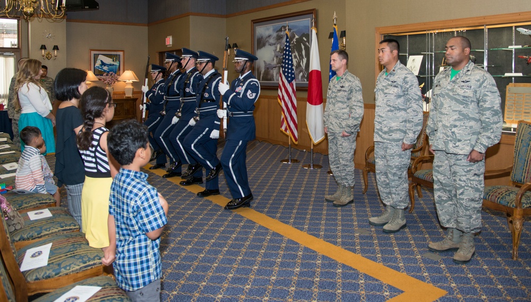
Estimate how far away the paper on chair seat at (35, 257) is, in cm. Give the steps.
Edge pixels: (20, 270), (52, 243)
True span ~ 23.4 cm
Span in the image = sqrt((52 - 20)**2 + (270 - 243)**2) = 42 px
Focal length ~ 460 px
Depth = focal length * true span / span in the image = 460 * 23.4 / 42 = 256.3 cm
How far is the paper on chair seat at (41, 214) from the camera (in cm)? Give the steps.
Edge pixels: (28, 216), (50, 212)
True span ~ 16.1 cm
Span in the image = sqrt((50 - 28)**2 + (216 - 212)**2) = 22 px
Depth = focal length * true span / span in the image = 460 * 16.1 / 22 = 336.6 cm
